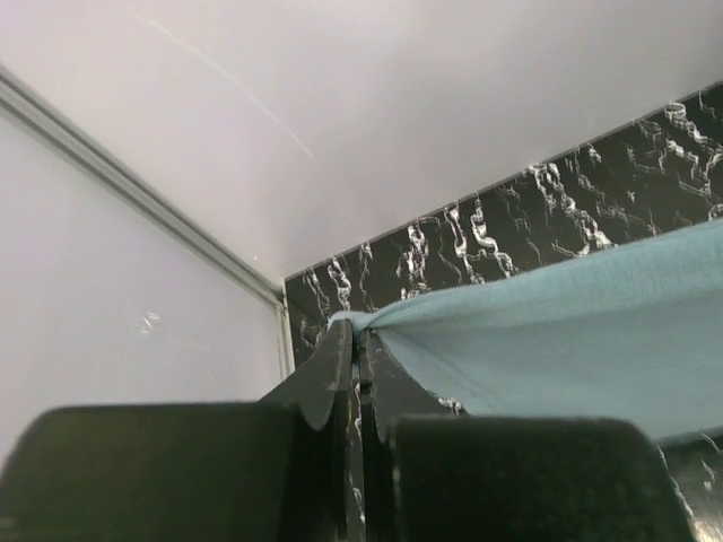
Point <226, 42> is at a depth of 19 in.
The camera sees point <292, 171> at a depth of 26 in.
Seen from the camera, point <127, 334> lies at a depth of 20 in.
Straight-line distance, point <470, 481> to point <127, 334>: 22 in.
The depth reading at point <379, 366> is 4 in.
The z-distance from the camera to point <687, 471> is 19 in.
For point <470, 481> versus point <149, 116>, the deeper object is point <149, 116>.
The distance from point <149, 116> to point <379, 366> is 22 in.
